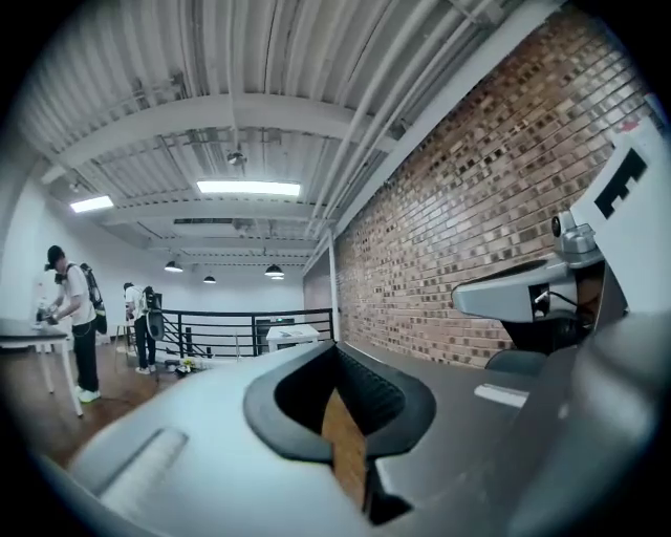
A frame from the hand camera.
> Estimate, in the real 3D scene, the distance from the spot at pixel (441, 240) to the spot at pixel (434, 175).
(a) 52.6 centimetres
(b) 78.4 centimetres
a
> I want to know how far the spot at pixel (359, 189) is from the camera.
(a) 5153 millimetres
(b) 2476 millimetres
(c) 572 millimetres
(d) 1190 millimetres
b
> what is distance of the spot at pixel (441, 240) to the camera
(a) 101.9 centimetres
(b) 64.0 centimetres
a
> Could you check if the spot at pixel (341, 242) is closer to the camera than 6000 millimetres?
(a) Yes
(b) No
a
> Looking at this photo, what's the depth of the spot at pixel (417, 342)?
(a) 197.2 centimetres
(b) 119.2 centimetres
b
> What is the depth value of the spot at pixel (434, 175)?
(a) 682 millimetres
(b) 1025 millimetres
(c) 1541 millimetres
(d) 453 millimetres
b
